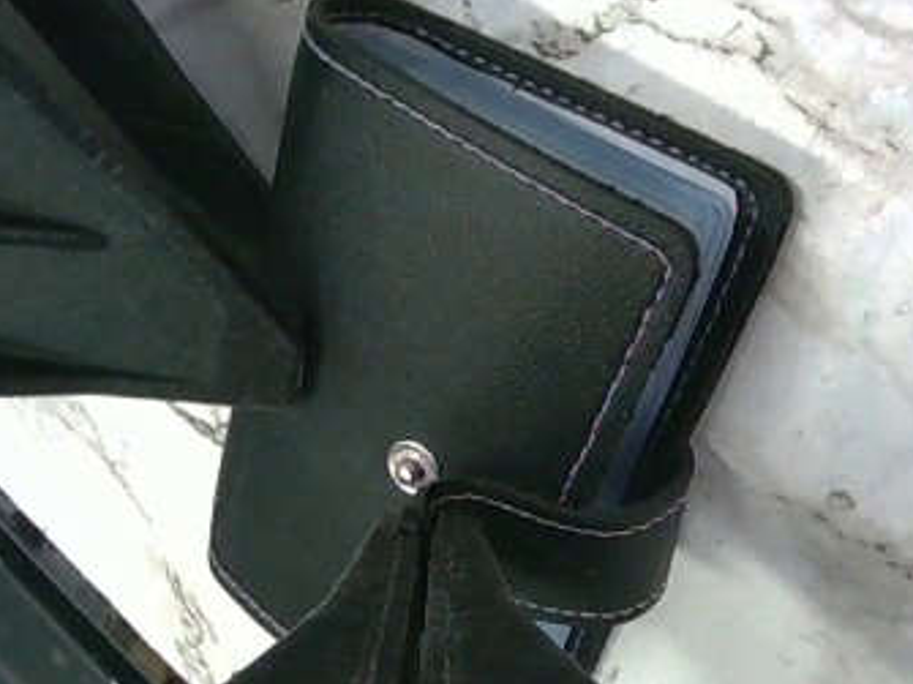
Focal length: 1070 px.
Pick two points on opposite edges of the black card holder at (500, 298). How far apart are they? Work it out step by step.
Physical span ≈ 6.1 cm
Opposite edges: (306, 309), (716, 383)
Span in pixels = √((716 - 306)² + (383 - 309)²) = 417 px
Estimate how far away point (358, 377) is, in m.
0.16
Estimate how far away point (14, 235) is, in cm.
14.0
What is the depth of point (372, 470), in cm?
16.3
